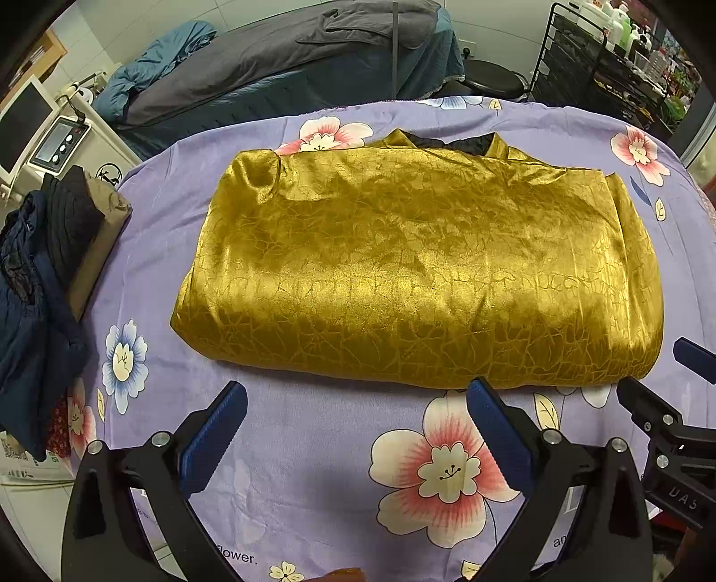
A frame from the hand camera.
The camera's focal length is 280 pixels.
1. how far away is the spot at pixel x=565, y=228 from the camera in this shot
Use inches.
7.4 in
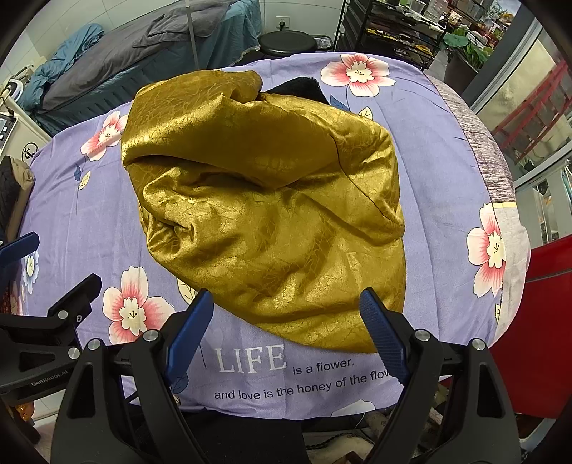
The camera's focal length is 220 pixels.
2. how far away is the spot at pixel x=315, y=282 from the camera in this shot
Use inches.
8.5 in
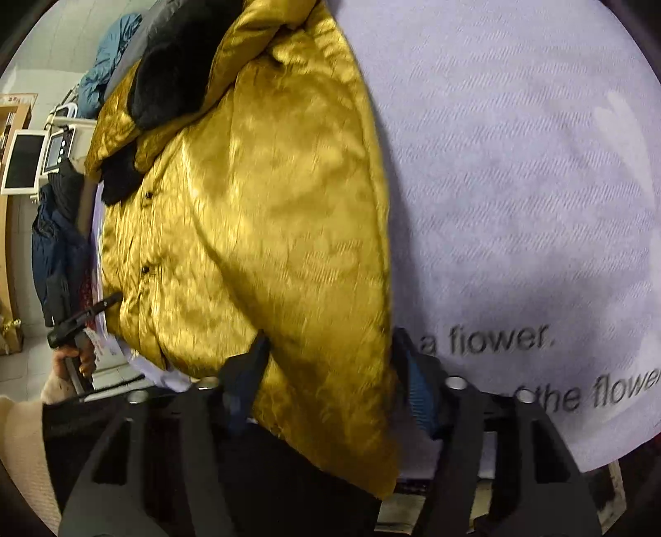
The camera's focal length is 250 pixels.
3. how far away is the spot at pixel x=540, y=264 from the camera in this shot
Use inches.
3.3 in
